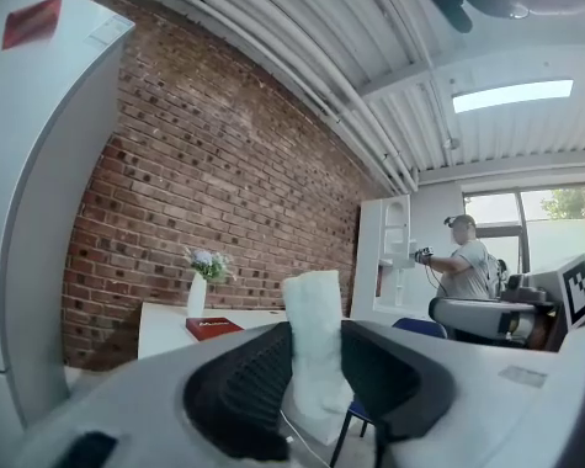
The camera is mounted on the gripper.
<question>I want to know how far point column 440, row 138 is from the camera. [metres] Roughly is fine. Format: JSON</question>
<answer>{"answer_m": 1.87}</answer>
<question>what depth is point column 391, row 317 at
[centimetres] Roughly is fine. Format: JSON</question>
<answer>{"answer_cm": 145}</answer>
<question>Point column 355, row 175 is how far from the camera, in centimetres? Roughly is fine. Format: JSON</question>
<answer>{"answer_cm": 210}</answer>
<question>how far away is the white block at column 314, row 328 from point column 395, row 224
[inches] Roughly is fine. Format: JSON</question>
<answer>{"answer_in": 74}</answer>
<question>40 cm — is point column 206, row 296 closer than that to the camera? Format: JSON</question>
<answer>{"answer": false}</answer>
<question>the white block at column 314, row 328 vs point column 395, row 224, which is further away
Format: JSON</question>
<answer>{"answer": "point column 395, row 224"}</answer>
